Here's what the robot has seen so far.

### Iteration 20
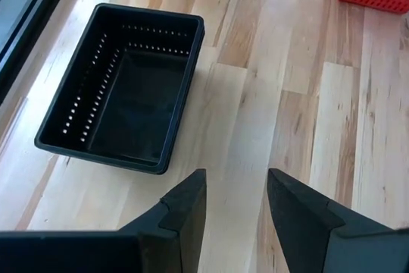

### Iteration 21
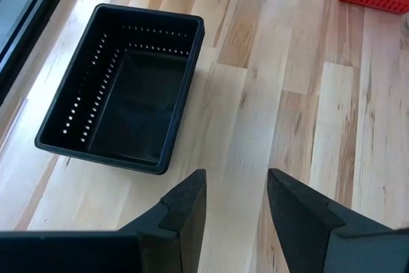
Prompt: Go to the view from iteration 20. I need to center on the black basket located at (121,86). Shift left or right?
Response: left

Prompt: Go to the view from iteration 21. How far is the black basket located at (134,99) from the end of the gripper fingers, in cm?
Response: about 21.2 cm

